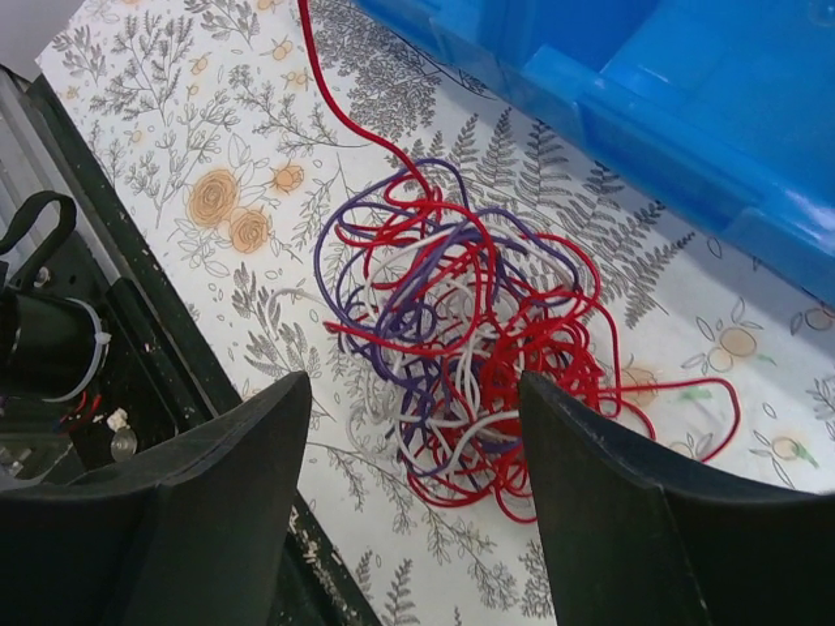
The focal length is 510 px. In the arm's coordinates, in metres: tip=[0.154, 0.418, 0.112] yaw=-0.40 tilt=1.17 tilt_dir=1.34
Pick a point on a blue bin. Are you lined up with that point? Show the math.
Blue bin: pixel (702, 98)
Spot straight below the gripper: (470, 405)
Gap right in the picture ≈ 0.104 m
Gap up in the picture ≈ 0.136 m
Picture right, in the arm's axes = (cos(yaw), sin(yaw)) = (cos(-0.40), sin(-0.40)) = (0.921, -0.389)
Picture up, in the arm's axes = (-sin(yaw), cos(yaw)) = (0.389, 0.921)
Move = gap right * picture right + gap up * picture up = 0.104 * (0.921, -0.389) + 0.136 * (0.389, 0.921) = (0.149, 0.085) m
Goal = tip + move = (0.154, 0.418) + (0.149, 0.085) = (0.303, 0.503) m
Length of the move = sqrt(0.149^2 + 0.085^2) = 0.172 m
Lined up (within 0.02 m)? 0.172 >= 0.02, so no
